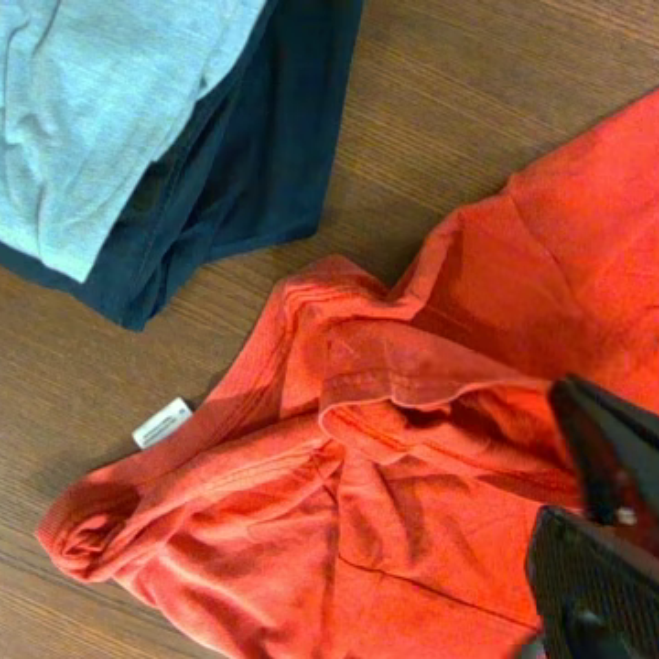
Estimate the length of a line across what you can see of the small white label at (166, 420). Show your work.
Real size ≈ 3.4 cm
Opposite edges: (137, 443), (188, 404)
Size in the image = sqrt((188 - 137)^2 + (443 - 404)^2) = 64 px
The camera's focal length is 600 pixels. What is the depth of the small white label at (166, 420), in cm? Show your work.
Depth = focal length * real size / size in the image = 600 * 3.4 / 64 = 31.9 cm
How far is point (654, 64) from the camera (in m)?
0.298
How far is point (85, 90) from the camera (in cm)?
23.5
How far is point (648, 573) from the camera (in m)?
0.070
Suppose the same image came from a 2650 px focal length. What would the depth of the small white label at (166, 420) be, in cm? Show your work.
Depth = focal length * real size / size in the image = 2650 * 3.4 / 64 = 140.8 cm
